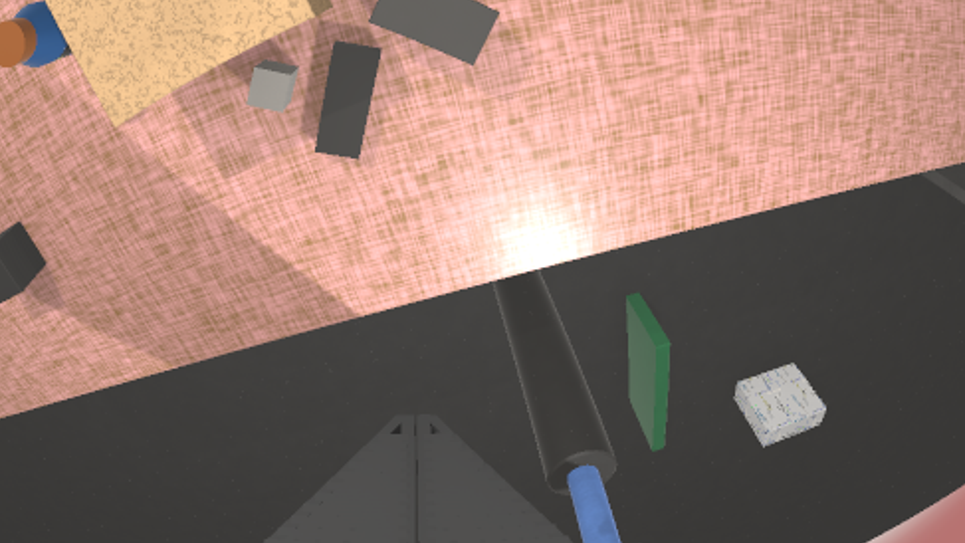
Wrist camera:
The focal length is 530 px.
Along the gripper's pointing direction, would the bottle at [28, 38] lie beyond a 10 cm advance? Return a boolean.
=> true
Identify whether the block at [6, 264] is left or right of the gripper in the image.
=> left
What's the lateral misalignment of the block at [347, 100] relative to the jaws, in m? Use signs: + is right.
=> -0.046
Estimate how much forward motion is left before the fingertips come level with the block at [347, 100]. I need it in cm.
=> 27.5
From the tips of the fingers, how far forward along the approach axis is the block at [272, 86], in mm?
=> 257
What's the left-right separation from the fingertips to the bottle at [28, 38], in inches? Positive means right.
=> -9.0
